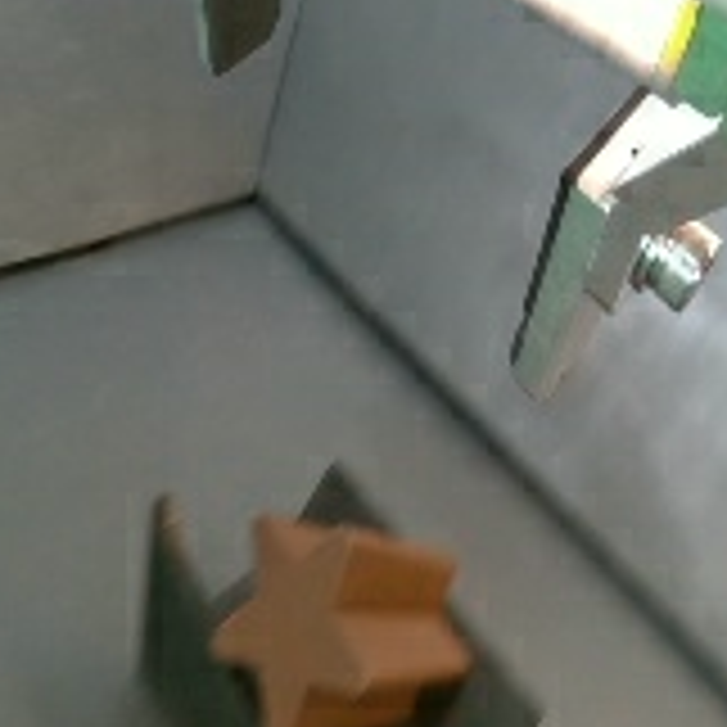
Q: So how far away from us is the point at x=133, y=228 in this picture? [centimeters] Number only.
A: 45.0
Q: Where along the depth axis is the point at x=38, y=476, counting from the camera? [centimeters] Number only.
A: 32.6
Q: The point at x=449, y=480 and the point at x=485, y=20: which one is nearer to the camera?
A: point at x=449, y=480
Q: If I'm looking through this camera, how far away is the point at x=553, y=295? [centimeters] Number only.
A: 11.3
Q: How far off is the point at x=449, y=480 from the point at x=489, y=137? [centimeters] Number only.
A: 18.1
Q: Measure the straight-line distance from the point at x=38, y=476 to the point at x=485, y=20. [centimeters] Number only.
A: 37.0
